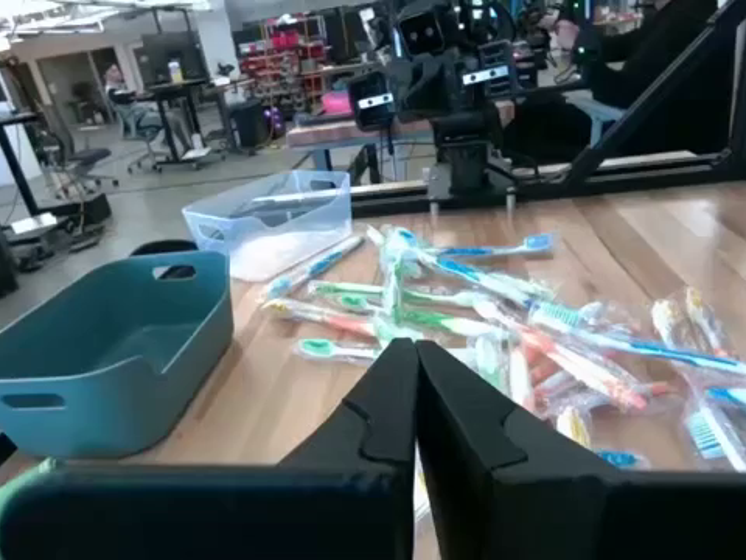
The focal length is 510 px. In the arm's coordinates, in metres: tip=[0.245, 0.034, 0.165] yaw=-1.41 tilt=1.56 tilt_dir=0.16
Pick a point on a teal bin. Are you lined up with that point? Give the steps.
Teal bin: pixel (84, 378)
Spot straight below the gripper: below the image
Gap right in the image ≈ -0.200 m
Gap up in the image ≈ 0.170 m
Image right, in the arm's axes = (cos(yaw), sin(yaw)) = (cos(-1.41), sin(-1.41)) = (0.160, -0.987)
Image up, in the arm's axes = (-sin(yaw), cos(yaw)) = (0.987, 0.160)
Move = gap right * image right + gap up * image up = -0.200 * (0.160, -0.987) + 0.170 * (0.987, 0.160) = (0.136, 0.225) m
Goal = tip + move = (0.245, 0.034) + (0.136, 0.225) = (0.381, 0.259) m
Distance to move = sqrt(0.136^2 + 0.225^2) = 0.263 m
Lined up (within 0.02 m)? 0.263 >= 0.02, so no
